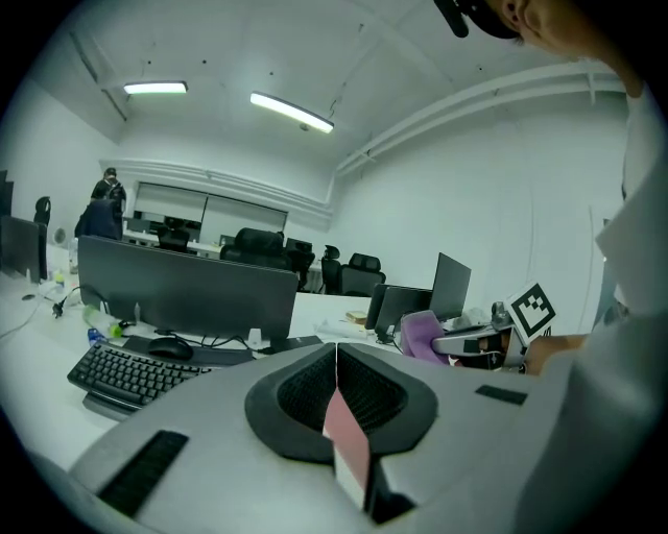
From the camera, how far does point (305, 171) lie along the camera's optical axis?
2974 millimetres

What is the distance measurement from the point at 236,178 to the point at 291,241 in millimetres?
1518

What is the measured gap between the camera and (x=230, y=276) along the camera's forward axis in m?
0.398

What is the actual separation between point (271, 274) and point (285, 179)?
307.8 cm

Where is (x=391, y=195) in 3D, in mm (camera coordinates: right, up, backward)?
(824, 1038, -2123)

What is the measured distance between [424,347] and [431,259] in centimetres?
157.4

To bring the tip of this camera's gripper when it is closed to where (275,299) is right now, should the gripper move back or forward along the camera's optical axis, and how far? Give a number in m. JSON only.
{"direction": "forward", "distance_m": 0.360}

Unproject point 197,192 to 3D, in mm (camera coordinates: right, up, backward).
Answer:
(-2817, 1521, -2454)

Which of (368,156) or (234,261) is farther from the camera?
(368,156)

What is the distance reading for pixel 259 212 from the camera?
313.6cm

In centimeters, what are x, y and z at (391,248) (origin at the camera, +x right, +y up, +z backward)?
(74.6, 23.5, -201.4)

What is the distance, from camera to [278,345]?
1.483 ft

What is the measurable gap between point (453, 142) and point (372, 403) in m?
2.374

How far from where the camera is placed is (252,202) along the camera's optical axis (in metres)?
3.020

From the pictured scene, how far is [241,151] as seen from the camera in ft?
7.777

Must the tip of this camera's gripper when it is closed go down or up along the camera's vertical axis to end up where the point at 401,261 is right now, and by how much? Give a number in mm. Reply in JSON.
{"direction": "up", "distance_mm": 117}

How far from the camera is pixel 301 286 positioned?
282.0 centimetres

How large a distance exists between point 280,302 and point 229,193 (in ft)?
11.259

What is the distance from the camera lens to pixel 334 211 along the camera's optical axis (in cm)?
360.8

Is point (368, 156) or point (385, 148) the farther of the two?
point (368, 156)

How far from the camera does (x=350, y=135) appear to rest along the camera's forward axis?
2.352 metres

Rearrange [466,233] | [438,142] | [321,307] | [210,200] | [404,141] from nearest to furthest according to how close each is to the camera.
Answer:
[321,307], [466,233], [438,142], [404,141], [210,200]

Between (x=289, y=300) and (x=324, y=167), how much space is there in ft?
11.424

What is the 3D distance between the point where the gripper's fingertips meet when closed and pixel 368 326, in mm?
675

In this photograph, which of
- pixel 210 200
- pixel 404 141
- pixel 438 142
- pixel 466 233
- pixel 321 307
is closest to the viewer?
pixel 321 307

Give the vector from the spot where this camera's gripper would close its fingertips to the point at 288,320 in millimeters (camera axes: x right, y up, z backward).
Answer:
(-165, -129, -393)
